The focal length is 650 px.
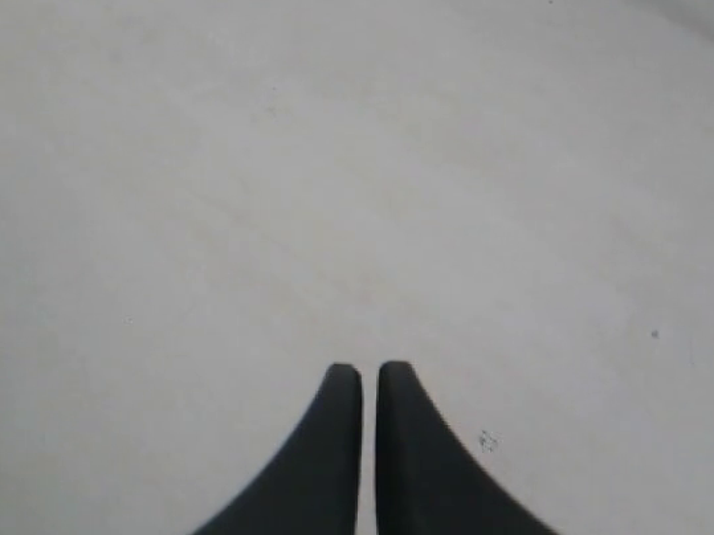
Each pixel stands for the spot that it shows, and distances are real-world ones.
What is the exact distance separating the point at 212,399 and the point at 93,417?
0.072 meters

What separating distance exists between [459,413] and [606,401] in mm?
86

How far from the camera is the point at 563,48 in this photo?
51.7cm

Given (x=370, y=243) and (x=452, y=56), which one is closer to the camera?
(x=370, y=243)

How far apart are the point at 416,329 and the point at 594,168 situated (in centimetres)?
17.7

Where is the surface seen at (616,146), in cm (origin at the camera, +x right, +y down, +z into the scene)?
(18.9, -8.8, 47.0)

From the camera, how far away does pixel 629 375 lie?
1.289 feet

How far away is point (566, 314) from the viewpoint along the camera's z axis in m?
0.414

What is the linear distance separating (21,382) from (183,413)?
108mm

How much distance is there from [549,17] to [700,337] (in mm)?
289

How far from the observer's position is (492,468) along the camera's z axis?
37.6cm

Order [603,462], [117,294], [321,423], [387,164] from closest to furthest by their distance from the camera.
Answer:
1. [321,423]
2. [603,462]
3. [117,294]
4. [387,164]

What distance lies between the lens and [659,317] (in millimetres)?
408

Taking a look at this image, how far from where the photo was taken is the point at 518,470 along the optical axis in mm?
374

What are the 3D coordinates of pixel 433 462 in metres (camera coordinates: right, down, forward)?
(0.010, 0.024, 0.083)

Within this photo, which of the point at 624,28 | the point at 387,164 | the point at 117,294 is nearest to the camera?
the point at 117,294

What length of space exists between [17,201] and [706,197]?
1.612 ft

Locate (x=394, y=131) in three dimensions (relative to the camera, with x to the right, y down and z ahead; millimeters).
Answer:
(28, -103, 492)

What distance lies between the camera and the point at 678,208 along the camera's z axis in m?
0.442

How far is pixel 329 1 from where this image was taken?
0.564m

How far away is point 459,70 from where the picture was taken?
515mm

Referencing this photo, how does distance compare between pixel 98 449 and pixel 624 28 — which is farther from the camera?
pixel 624 28

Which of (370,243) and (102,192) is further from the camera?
(102,192)
